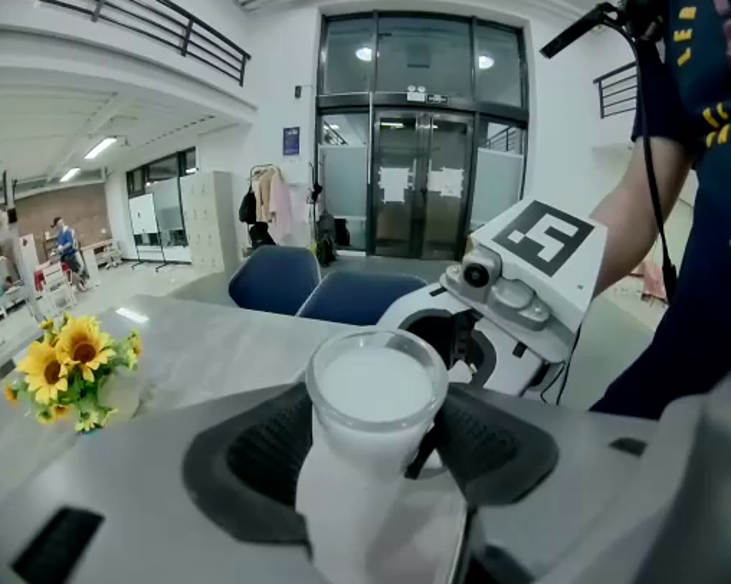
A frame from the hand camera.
Using depth, how far is pixel (x=282, y=328) from pixel (x=433, y=268), in metres? Round it. 3.1 m
Can you tell me whether pixel (x=433, y=268) or the frosted white cup at (x=371, y=393) is closer to the camera? The frosted white cup at (x=371, y=393)
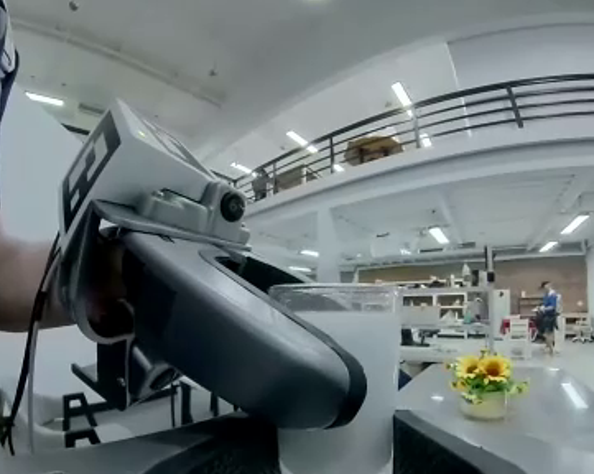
Using depth, how far is the cup at (x=374, y=435) from pixel (x=374, y=81), in metres? Round it. 5.2 m
Can you tell me whether pixel (x=362, y=61) or the cup at (x=374, y=435) is closer to the camera? The cup at (x=374, y=435)
